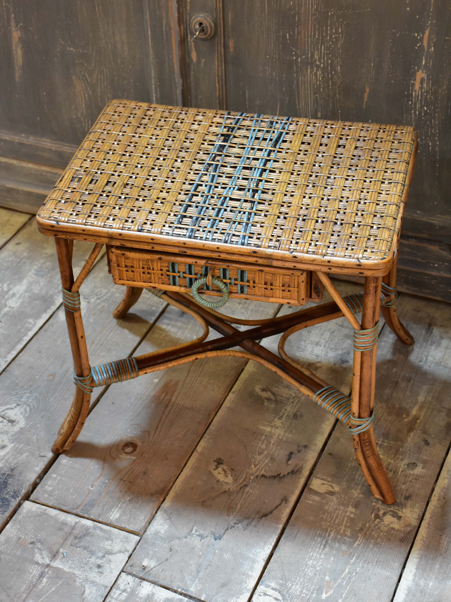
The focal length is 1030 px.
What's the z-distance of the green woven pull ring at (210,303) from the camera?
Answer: 1.62 m.
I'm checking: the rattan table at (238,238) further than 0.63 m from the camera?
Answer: Yes.
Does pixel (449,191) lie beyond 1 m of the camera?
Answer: Yes.
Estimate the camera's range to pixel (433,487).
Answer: 1.73 m.
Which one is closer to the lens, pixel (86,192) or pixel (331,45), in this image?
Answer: Pixel (86,192).
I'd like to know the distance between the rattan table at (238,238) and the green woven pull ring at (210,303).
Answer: 0.16 m.
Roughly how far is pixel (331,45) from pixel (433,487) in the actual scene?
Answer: 0.79 m.
